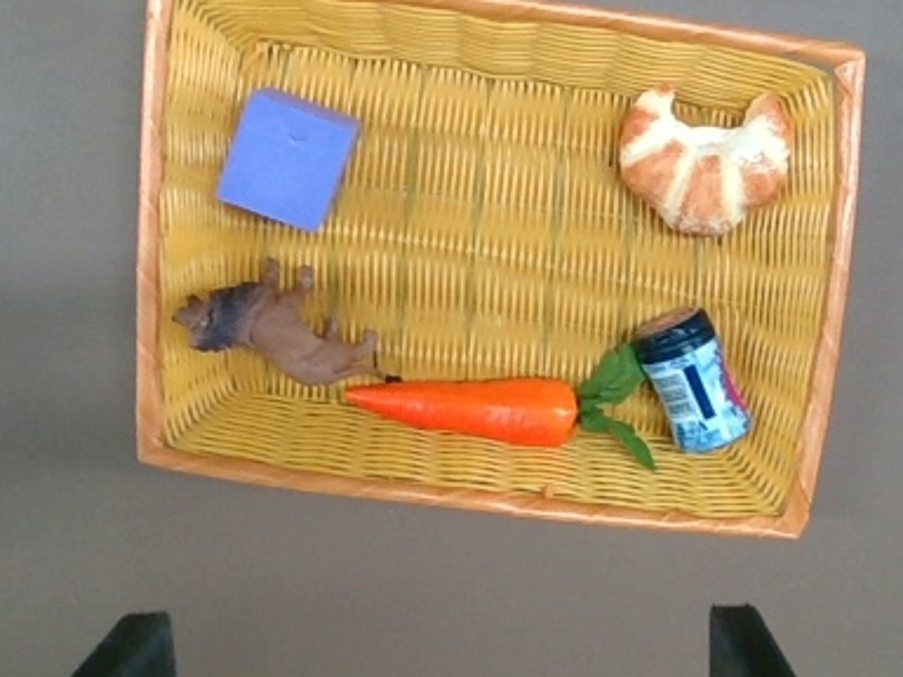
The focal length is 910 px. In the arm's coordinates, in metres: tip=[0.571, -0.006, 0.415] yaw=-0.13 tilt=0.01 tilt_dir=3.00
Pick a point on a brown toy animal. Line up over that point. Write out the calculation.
Brown toy animal: pixel (257, 316)
Going straight down, the gripper lands at: (489, 309)
Error right in the picture ≈ -0.132 m
Error up in the picture ≈ 0.005 m
Picture right, in the arm's axes = (cos(yaw), sin(yaw)) = (cos(-0.13), sin(-0.13)) = (0.992, -0.130)
Picture up, in the arm's axes = (-sin(yaw), cos(yaw)) = (0.130, 0.992)
Move = error right × picture right + error up × picture up = -0.132 × (0.992, -0.130) + 0.005 × (0.130, 0.992) = (-0.130, 0.022) m
Goal = tip + move = (0.571, -0.006) + (-0.130, 0.022) = (0.441, 0.016) m
Length of the move = √((-0.130)² + 0.022²) = 0.132 m
Lined up before moving (within 0.02 m)? 0.132 ≥ 0.02, so no
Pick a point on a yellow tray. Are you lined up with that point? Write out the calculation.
Yellow tray: pixel (487, 240)
Going straight down, the gripper lands at: (489, 309)
Error right in the picture ≈ -0.001 m
Error up in the picture ≈ 0.043 m
Picture right, in the arm's axes = (cos(yaw), sin(yaw)) = (cos(-0.13), sin(-0.13)) = (0.992, -0.130)
Picture up, in the arm's axes = (-sin(yaw), cos(yaw)) = (0.130, 0.992)
Move = error right × picture right + error up × picture up = -0.001 × (0.992, -0.130) + 0.043 × (0.130, 0.992) = (0.005, 0.043) m
Goal = tip + move = (0.571, -0.006) + (0.005, 0.043) = (0.576, 0.037) m
Length of the move = √(0.005² + 0.043²) = 0.043 m
Lined up (within 0.02 m)? 0.043 ≥ 0.02, so no
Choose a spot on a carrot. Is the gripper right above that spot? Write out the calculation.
Carrot: pixel (513, 410)
Going straight down, the gripper lands at: (489, 309)
Error right in the picture ≈ 0.015 m
Error up in the picture ≈ -0.058 m
Picture right, in the arm's axes = (cos(yaw), sin(yaw)) = (cos(-0.13), sin(-0.13)) = (0.992, -0.130)
Picture up, in the arm's axes = (-sin(yaw), cos(yaw)) = (0.130, 0.992)
Move = error right × picture right + error up × picture up = 0.015 × (0.992, -0.130) + (-0.058) × (0.130, 0.992) = (0.007, -0.059) m
Goal = tip + move = (0.571, -0.006) + (0.007, -0.059) = (0.578, -0.065) m
Length of the move = √(0.007² + (-0.059)²) = 0.059 m
Lined up (within 0.02 m)? 0.059 ≥ 0.02, so no
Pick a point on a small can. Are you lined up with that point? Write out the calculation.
Small can: pixel (680, 356)
Going straight down, the gripper lands at: (489, 309)
Error right in the picture ≈ 0.113 m
Error up in the picture ≈ -0.023 m
Picture right, in the arm's axes = (cos(yaw), sin(yaw)) = (cos(-0.13), sin(-0.13)) = (0.992, -0.130)
Picture up, in the arm's axes = (-sin(yaw), cos(yaw)) = (0.130, 0.992)
Move = error right × picture right + error up × picture up = 0.113 × (0.992, -0.130) + (-0.023) × (0.130, 0.992) = (0.109, -0.038) m
Goal = tip + move = (0.571, -0.006) + (0.109, -0.038) = (0.680, -0.044) m
Length of the move = √(0.109² + (-0.038)²) = 0.115 m
Lined up (within 0.02 m)? 0.115 ≥ 0.02, so no
